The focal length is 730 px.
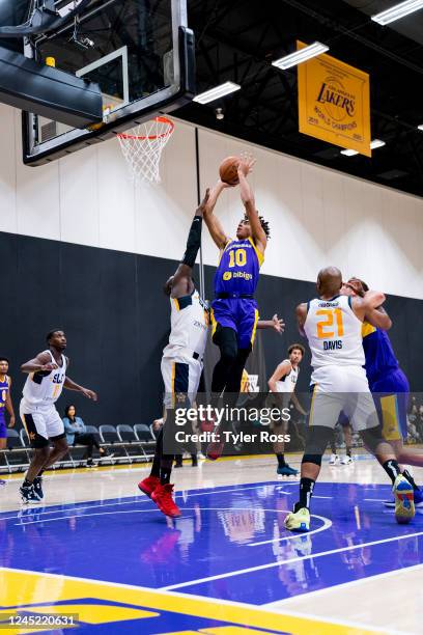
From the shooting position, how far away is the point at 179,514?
7.01 metres

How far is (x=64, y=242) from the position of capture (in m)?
17.1

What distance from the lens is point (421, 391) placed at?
26250 millimetres

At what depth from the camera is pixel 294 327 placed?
74.5ft

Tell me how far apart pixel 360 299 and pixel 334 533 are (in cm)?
191

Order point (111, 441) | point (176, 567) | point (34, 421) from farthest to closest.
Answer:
point (111, 441) → point (34, 421) → point (176, 567)

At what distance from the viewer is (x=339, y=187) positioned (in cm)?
2419

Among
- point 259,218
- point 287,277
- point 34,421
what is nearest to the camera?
point 259,218

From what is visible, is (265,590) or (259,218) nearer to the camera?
(265,590)

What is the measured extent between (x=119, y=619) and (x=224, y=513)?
3.92 metres

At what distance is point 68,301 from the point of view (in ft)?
56.0

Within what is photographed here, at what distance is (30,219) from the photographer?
16.5 meters

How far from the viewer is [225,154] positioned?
2102 centimetres

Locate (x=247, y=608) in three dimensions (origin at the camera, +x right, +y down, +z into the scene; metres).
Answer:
(0.17, 1.39, 3.50)

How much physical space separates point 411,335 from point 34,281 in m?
15.0

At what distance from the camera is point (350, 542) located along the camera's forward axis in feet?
17.6

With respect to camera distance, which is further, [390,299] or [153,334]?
[390,299]

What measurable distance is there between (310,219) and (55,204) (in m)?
8.99

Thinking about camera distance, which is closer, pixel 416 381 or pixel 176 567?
pixel 176 567

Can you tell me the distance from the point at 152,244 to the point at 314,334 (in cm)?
1296

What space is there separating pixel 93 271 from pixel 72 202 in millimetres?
1698

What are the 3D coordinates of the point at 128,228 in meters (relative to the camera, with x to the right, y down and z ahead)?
(-2.10, -2.23, 18.34)

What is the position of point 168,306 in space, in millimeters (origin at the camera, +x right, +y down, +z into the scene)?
(-1124, -284, 19078)
